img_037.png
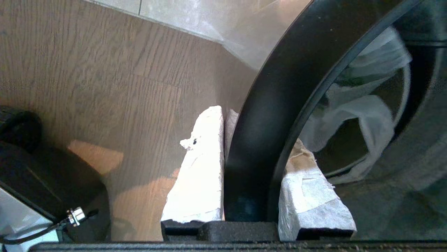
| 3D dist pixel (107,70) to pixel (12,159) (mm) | 264 |
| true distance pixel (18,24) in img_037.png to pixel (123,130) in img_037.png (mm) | 332 |
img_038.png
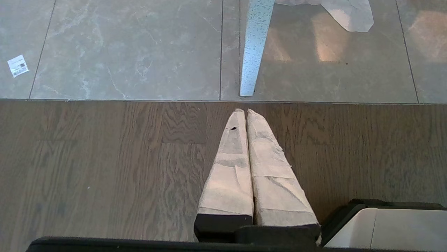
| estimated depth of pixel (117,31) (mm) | 795 |
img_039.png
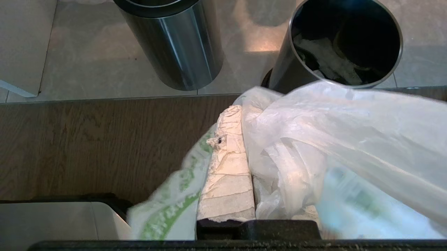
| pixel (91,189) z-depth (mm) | 653 |
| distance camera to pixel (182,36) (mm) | 484 |
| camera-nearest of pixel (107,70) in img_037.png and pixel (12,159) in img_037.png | pixel (12,159) in img_037.png |
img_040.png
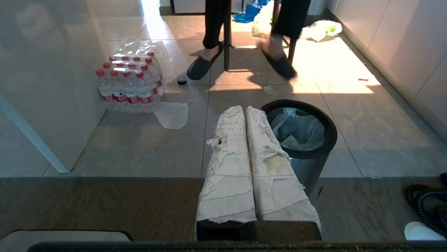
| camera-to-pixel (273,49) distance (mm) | 1270 |
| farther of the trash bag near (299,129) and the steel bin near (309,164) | trash bag |
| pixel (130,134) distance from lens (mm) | 1028 |
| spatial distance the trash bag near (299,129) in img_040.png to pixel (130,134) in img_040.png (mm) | 739 |
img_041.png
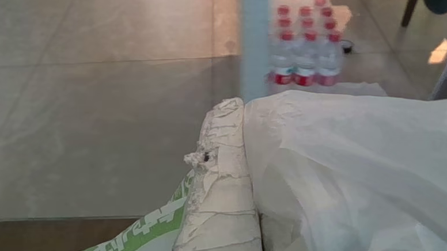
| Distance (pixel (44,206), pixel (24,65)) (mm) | 643 |
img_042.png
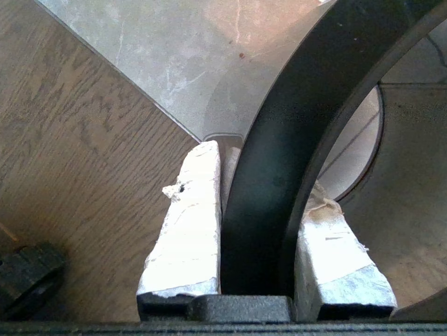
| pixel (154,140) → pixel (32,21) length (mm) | 295 |
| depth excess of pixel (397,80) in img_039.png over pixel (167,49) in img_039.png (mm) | 190 |
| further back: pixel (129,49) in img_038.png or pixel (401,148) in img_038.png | pixel (129,49) in img_038.png |
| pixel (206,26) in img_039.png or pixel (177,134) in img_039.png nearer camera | pixel (206,26) in img_039.png |
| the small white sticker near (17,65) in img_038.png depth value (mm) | 767 |
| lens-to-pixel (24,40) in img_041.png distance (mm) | 1414 |
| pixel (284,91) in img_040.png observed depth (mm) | 1252 |
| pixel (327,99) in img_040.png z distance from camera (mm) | 1204 |
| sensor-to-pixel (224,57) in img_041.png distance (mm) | 1300 |
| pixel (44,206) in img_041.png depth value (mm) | 875 |
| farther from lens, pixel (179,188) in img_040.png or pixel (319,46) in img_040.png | pixel (319,46) in img_040.png |
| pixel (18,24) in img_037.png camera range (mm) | 521 |
